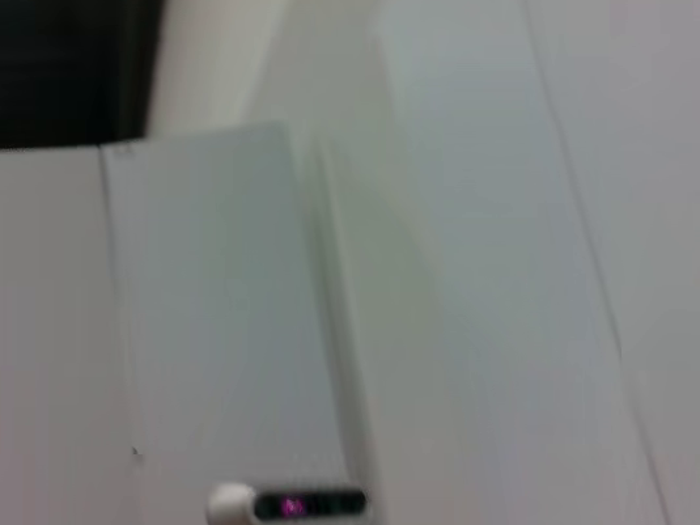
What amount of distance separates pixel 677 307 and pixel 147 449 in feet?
3.35

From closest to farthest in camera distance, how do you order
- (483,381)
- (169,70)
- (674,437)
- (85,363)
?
(674,437) < (483,381) < (85,363) < (169,70)

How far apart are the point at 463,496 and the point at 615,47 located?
0.63m

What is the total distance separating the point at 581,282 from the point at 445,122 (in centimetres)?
30.1

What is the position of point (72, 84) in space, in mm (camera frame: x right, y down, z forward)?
(-1348, -867, 3950)

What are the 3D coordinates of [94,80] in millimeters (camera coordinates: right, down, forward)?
(-1236, -883, 3932)

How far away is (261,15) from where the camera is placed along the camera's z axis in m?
1.64

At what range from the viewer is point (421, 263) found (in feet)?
3.54

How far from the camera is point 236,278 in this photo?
147.7cm

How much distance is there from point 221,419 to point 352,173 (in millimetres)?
496

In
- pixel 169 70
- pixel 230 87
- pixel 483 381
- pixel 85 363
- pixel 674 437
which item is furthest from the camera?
pixel 169 70

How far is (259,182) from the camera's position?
1528 millimetres

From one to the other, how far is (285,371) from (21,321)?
47.6 cm

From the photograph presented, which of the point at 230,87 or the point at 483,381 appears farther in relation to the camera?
the point at 230,87

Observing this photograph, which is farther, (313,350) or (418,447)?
(313,350)

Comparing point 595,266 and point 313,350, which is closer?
point 595,266

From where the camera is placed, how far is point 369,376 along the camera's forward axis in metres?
1.31

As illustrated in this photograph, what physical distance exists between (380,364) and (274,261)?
1.093ft

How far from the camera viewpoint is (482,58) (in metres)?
0.86

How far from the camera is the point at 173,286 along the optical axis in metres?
1.47

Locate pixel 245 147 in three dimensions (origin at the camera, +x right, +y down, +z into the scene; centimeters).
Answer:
(-20.2, -22.3, 154.5)

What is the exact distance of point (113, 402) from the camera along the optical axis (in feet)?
4.65

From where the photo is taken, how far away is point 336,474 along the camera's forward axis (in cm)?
138.6
